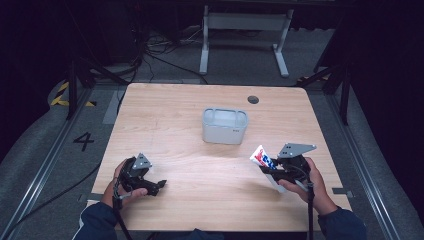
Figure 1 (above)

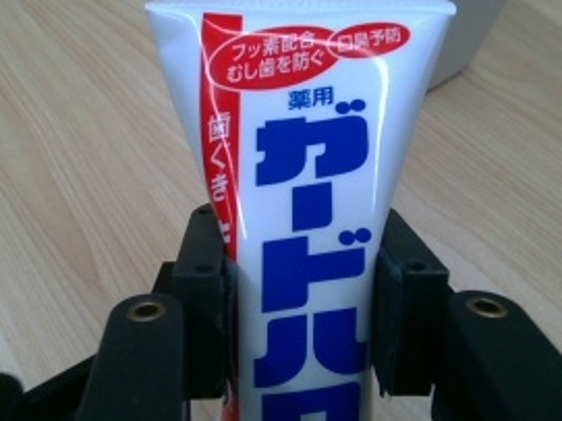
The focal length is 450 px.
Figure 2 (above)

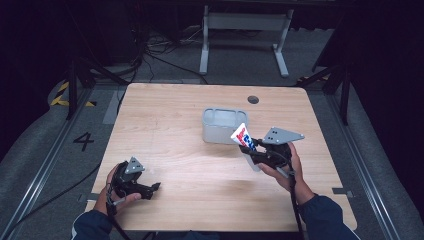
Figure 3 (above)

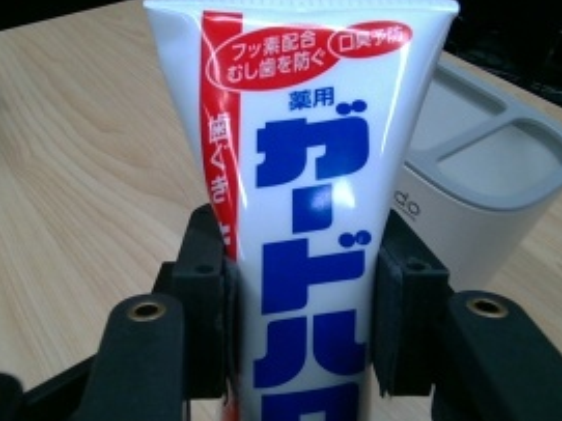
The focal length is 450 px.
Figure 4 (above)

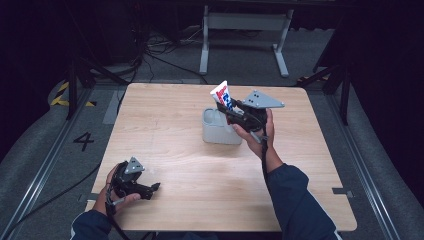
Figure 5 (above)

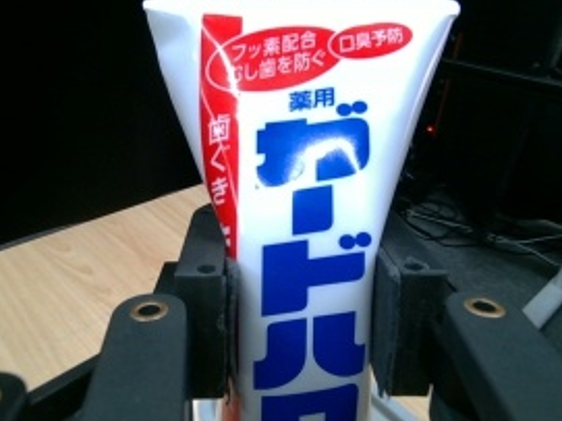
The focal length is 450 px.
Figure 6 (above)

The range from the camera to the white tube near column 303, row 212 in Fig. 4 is 8 centimeters.
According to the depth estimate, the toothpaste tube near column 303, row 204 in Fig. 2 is 8 centimeters from the camera.
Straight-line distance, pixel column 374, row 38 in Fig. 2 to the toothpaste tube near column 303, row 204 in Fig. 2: 3 centimeters.
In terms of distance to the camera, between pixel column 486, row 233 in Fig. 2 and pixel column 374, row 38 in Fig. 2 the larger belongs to pixel column 486, row 233 in Fig. 2.
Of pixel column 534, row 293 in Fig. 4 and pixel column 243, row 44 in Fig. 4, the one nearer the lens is pixel column 243, row 44 in Fig. 4.
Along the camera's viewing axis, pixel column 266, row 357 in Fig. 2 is 8 centimeters out.
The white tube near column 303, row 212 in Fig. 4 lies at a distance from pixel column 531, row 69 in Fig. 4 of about 208 centimeters.
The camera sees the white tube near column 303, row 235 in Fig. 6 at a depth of 8 centimeters.
